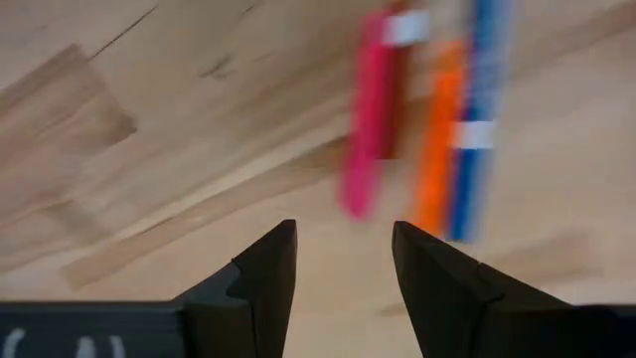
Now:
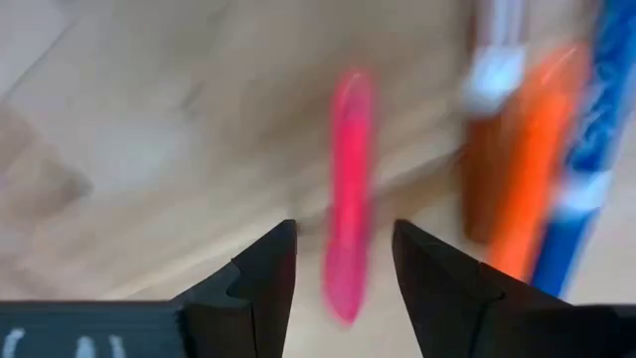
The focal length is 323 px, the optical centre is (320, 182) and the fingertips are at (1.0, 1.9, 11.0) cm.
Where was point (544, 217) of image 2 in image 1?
[453, 151]
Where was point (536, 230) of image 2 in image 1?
[449, 162]
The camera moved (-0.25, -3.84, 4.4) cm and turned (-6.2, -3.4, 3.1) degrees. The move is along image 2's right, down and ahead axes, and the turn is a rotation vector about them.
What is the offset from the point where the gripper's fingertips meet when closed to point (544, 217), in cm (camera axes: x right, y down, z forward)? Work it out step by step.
Match in image 1: (453, 151)
Lens distortion: small
Corrected for the turn = (453, 151) rotated by (6.2, 3.4, -3.1) degrees = (476, 106)
Disparity in y = 106 − 217 = -111 px
Pixels from centre = 106 − 182 = -76 px
Depth = (focal length × move down − pixels from centre × move ahead) / disparity = (323 × (-3.84) − (-76) × 4.4) / (-111) = (-1240.32 − (-334.4)) / (-111) = -905.92 / (-111) = 8.2 cm
Right of the camera = (x − centre x) × depth / focal length = (544 − 320) × 8.2 / 323 = 5.7 cm
Down from the camera = (y − centre y) × depth / focal length = (217 − 182) × 8.2 / 323 = 0.9 cm
From the fingertips = (right, down, depth) − fingertips = (5.7, 0.9, 8.2) − (1.0, 1.9, 11.0) = (4.7, -1.0, -2.8) cm
Would the fingertips close on that exact spot? no
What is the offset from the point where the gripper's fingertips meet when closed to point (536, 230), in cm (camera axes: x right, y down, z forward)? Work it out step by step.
Match in image 1: (449, 162)
Lens distortion: small
Corrected for the turn = (449, 162) rotated by (6.2, 3.4, -3.1) degrees = (472, 118)
Disparity in y = 118 − 230 = -112 px
Pixels from centre = 118 − 182 = -64 px
Depth = (focal length × move down − pixels from centre × move ahead) / disparity = (323 × (-3.84) − (-64) × 4.4) / (-112) = (-1240.32 − (-281.6)) / (-112) = -958.72 / (-112) = 8.6 cm
Right of the camera = (x − centre x) × depth / focal length = (536 − 320) × 8.6 / 323 = 5.8 cm
Down from the camera = (y − centre y) × depth / focal length = (230 − 182) × 8.6 / 323 = 1.3 cm
From the fingertips = (right, down, depth) − fingertips = (5.8, 1.3, 8.6) − (1.0, 1.9, 11.0) = (4.8, -0.6, -2.4) cm
Would the fingertips close on that exact spot? maybe
